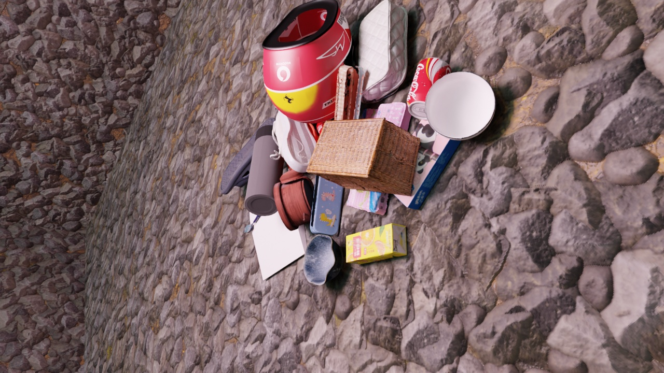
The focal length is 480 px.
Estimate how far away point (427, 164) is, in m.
0.870
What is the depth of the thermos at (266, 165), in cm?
120.1
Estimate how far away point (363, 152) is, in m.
0.850
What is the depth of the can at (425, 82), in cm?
87.5
